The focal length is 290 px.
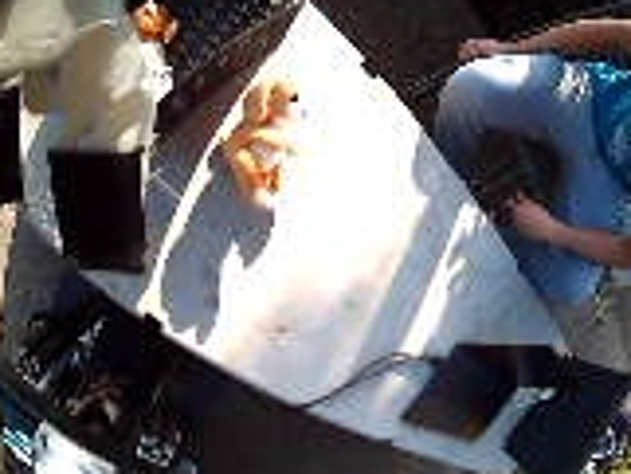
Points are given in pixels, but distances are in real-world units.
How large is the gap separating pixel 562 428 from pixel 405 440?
518 mm

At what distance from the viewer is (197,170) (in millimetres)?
482

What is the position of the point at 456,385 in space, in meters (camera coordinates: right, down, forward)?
(0.337, 0.374, 0.619)

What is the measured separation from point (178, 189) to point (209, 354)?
0.28 metres

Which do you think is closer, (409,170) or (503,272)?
(409,170)

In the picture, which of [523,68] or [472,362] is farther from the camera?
[472,362]

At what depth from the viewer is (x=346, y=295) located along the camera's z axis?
55.4cm

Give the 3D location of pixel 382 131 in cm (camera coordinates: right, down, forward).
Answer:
(11.3, -20.0, 53.7)

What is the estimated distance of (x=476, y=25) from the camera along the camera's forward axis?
105.1 centimetres

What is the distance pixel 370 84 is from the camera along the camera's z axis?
525 mm

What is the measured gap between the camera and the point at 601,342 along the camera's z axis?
1475mm

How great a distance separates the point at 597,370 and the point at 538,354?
1.598 ft

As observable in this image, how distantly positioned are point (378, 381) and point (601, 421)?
26.87 inches

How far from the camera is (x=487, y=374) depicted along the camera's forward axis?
638mm

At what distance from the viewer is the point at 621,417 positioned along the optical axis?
48.0 cm

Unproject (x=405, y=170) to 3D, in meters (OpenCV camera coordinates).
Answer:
(0.166, -0.132, 0.553)

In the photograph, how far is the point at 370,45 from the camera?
38.83 inches

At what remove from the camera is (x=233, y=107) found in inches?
19.03

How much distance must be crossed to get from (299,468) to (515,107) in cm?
155.2

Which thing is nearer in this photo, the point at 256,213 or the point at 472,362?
the point at 256,213

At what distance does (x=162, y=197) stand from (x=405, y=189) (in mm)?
426
